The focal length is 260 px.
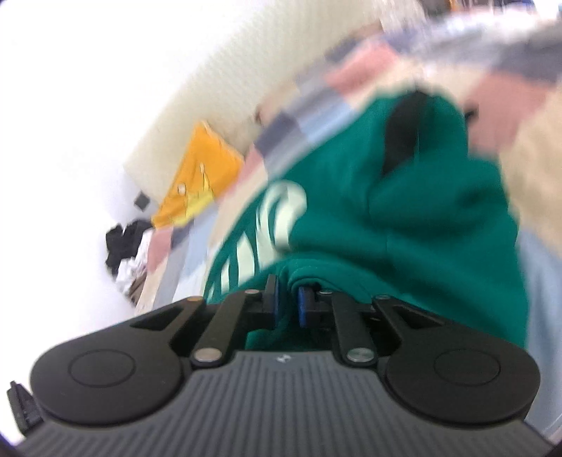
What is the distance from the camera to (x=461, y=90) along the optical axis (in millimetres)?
379

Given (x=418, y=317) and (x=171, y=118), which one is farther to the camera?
(x=171, y=118)

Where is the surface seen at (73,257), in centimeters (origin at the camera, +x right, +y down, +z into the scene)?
(-130.1, 24.5, 119.0)

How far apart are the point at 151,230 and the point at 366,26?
1.596 m

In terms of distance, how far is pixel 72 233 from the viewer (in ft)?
4.138

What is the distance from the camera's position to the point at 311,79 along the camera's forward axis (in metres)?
0.900

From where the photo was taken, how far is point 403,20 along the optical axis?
33.85 inches

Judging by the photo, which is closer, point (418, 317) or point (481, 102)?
point (418, 317)

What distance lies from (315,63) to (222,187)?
0.665m

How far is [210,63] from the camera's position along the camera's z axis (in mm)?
1023

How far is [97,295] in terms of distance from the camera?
120.0cm

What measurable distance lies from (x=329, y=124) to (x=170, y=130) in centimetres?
86.8

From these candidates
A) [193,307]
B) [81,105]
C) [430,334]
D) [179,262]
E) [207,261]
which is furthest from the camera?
[81,105]

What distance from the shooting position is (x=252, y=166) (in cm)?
89.5

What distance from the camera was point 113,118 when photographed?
3.978 feet

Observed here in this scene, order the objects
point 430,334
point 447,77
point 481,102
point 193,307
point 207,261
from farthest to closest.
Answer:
point 207,261, point 447,77, point 481,102, point 193,307, point 430,334

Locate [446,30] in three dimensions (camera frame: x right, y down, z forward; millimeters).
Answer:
(505, -584, 533)

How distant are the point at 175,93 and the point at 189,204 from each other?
56.1 centimetres

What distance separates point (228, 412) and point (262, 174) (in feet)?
2.606

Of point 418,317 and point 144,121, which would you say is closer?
point 418,317

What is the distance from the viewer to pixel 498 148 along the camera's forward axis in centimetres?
24.9

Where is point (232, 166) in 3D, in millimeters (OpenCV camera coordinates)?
(-227, -220, 1083)

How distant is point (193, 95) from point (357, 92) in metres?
0.789
